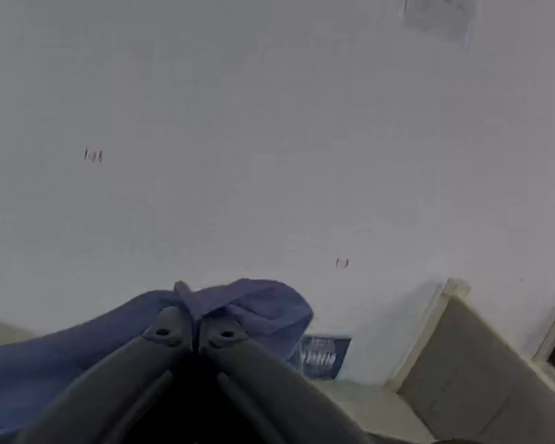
Give me the range from the camera to point (x=339, y=20). (Unit: mm) Return JSON. Answer: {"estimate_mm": 716}
I want to know how far point (x=322, y=340) is from the camera. (Unit: mm) Return JSON. Answer: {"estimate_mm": 1024}
From the camera's point of view, is point (x=499, y=175) or point (x=313, y=161) farther away? Return JSON. Answer: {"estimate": "point (x=499, y=175)"}
Now find how far point (x=71, y=125) is from point (x=313, y=161). (Unit: mm) Return JSON. Answer: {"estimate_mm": 509}
Find the depth of point (x=71, y=125). (Unit: mm) Return JSON. Answer: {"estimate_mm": 668}
I want to know how far point (x=508, y=253) is from the camera. (Unit: mm) Return JSON. Answer: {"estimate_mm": 1092}
